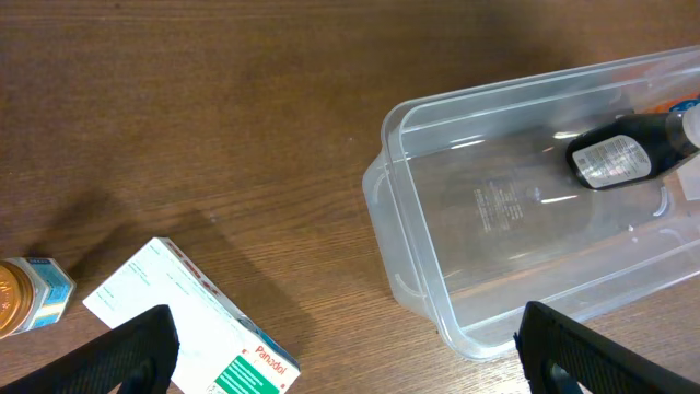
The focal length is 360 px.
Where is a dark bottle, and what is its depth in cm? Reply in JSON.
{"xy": [632, 149], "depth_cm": 25.0}
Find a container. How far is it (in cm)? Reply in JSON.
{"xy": [37, 288], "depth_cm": 18.3}
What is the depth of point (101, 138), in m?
0.239
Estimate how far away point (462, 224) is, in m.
0.285
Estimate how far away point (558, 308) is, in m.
0.206
